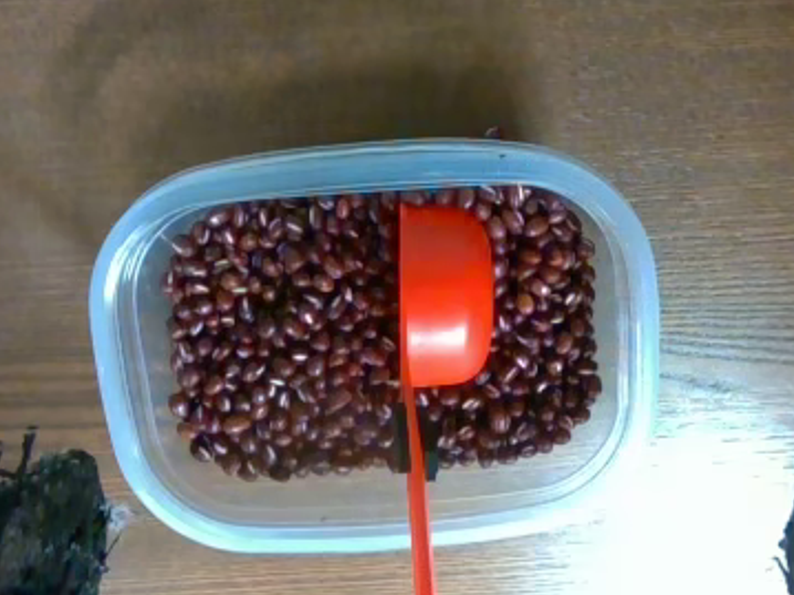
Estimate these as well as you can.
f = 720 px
measured fingertip distance to the orange-red plastic scoop (centimeters): 11.7
camera depth of the bowl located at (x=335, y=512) (centimeters): 22.7
the bowl side relative to gripper (left/right): left
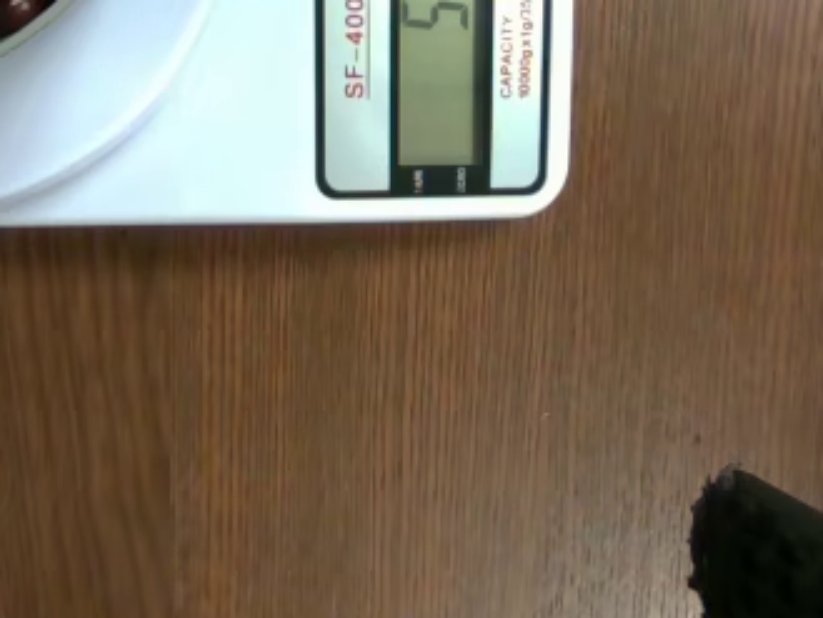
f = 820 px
measured fingertip distance to the display located at (x=439, y=16) (centimeters): 12.6
camera depth of the scale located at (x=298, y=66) (centimeters): 18.4
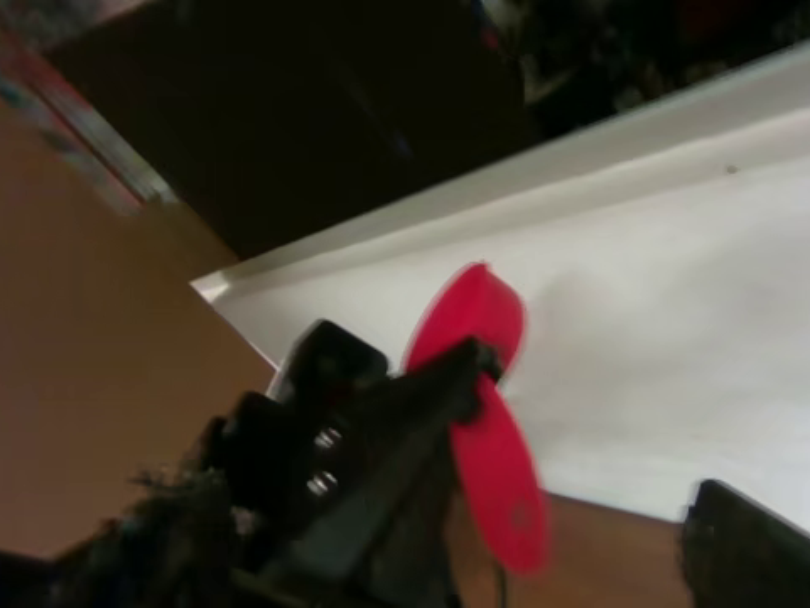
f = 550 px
measured fingertip distance to the orange-red scoop (centimeters): 5.1
